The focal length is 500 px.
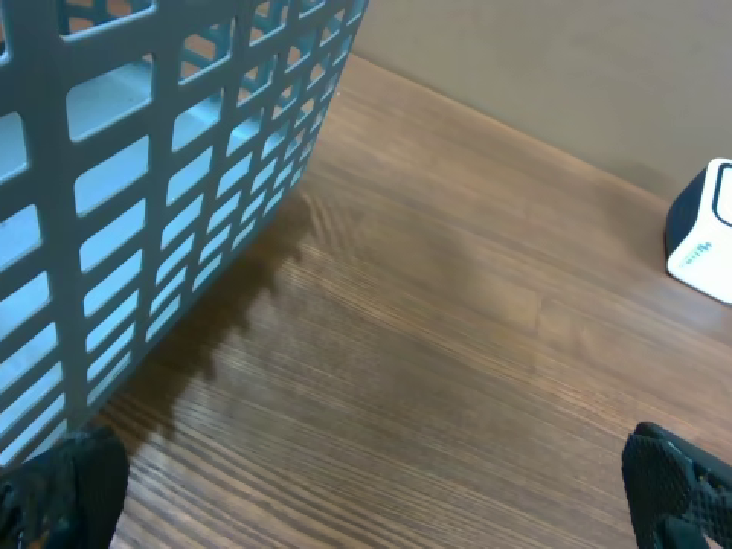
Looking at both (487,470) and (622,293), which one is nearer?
(487,470)

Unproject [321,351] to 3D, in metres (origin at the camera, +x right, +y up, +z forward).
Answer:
(-0.028, -0.048, 0.313)

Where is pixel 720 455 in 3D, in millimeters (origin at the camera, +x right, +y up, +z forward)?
(258, -131, 348)

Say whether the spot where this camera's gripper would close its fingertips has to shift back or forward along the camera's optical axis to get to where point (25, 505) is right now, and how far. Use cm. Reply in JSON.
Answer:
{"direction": "back", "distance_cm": 2.6}

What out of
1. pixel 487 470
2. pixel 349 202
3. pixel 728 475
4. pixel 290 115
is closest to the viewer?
pixel 728 475

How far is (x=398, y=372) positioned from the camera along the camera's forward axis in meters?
0.319

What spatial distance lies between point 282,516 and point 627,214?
0.488 meters

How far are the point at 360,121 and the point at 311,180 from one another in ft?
0.413

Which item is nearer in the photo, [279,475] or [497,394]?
[279,475]

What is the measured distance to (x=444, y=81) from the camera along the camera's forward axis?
60.9 centimetres

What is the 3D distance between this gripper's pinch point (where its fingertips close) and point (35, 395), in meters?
0.122

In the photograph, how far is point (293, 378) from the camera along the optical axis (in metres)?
0.295

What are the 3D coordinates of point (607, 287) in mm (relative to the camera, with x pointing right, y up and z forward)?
(221, -12, 445)

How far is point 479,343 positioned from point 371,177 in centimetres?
18.6

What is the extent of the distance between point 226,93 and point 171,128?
29mm

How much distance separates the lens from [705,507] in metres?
0.071

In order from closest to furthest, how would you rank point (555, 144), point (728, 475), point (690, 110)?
1. point (728, 475)
2. point (690, 110)
3. point (555, 144)

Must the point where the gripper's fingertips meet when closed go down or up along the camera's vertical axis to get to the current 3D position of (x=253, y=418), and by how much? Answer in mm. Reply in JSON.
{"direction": "down", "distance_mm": 45}

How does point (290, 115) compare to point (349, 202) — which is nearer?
point (290, 115)

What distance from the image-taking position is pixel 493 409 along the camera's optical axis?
0.320 m

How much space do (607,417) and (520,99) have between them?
0.400 m

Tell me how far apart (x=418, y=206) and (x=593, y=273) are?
176 mm

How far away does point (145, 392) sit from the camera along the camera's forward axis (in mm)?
266

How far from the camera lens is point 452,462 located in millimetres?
286

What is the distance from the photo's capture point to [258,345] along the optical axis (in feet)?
0.997

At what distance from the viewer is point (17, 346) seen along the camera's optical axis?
12.8 centimetres

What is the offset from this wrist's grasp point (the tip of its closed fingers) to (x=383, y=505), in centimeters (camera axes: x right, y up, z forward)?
(0.7, -8.8, 16.5)
